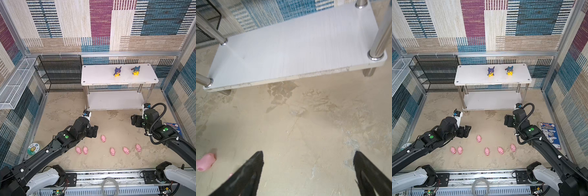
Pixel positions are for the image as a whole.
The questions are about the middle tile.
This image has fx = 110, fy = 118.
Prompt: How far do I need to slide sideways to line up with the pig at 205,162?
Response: left: 10.6 inches

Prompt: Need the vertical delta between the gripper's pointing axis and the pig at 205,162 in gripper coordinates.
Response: down: 7.4 inches

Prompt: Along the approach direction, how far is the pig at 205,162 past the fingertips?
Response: 5.0 inches

